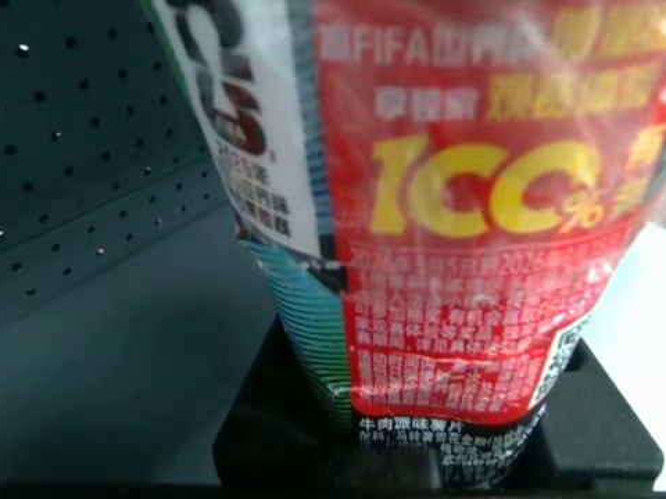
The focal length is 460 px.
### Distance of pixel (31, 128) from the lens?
That's 27.0 cm.

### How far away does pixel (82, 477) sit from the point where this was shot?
That's 24.5 cm.

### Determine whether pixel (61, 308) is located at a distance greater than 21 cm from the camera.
Yes.

